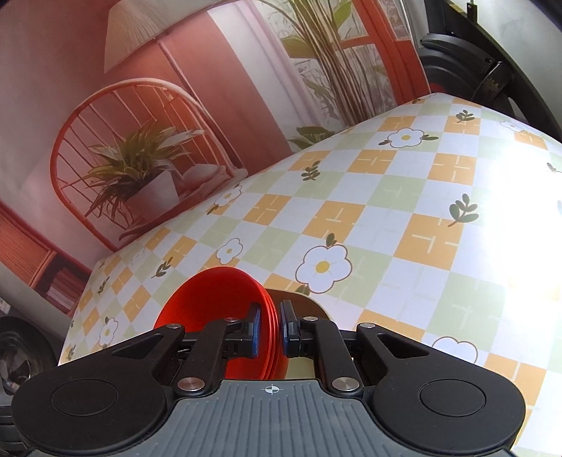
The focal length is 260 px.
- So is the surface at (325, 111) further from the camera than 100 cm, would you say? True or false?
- false
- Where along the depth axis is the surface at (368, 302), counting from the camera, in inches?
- 8.0 in
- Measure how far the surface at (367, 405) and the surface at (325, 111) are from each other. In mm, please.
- 579 mm
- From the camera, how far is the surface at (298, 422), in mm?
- 45 mm
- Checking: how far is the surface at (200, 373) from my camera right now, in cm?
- 6.1 cm
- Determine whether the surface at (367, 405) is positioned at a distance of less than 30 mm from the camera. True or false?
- false
